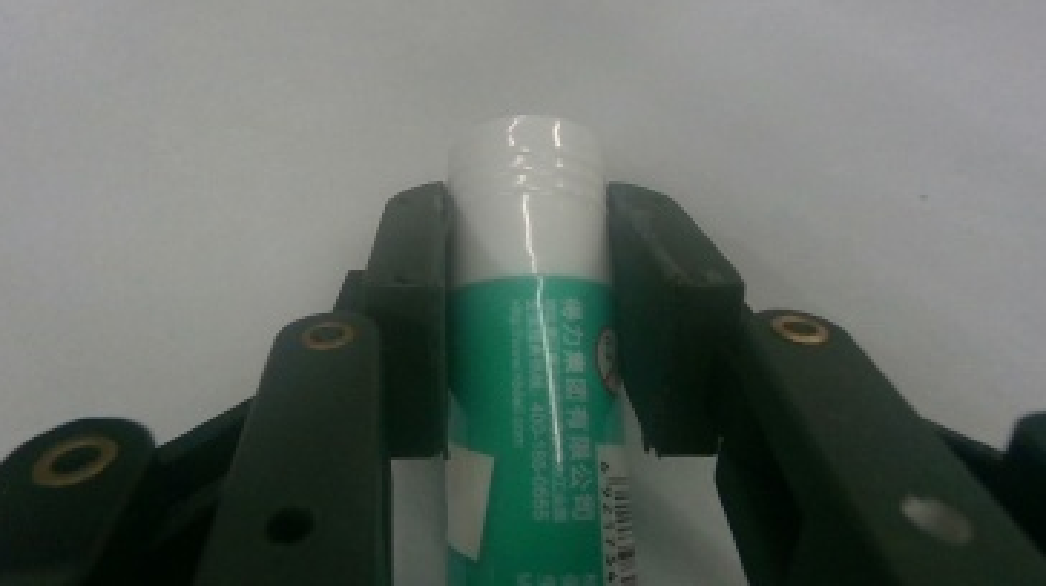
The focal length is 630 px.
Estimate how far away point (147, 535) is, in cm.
5.8
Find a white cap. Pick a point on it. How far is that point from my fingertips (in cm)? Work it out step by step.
Where the fingertips would meet: at (531, 277), depth ≈ 11.2 cm
White cap: at (527, 179), depth ≈ 9.5 cm
Forward = object depth - fingertip depth = 9.5 - 11.2 = -1.7 cm
Right of the fingertips ≈ -0.2 cm
Down from the fingertips ≈ -1.6 cm
Distance = √(forward² + right² + down²) = √((-1.7)² + (-0.2)² + (-1.6)²) = 2.3 cm
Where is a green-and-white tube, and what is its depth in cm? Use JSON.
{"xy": [535, 478], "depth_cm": 7.8}
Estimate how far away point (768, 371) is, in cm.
6.7
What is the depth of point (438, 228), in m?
0.090
